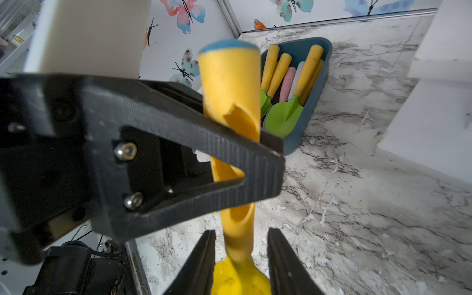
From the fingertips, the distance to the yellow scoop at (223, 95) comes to 8 cm.
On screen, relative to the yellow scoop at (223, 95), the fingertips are lower.
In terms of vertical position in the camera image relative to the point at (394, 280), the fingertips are further up.
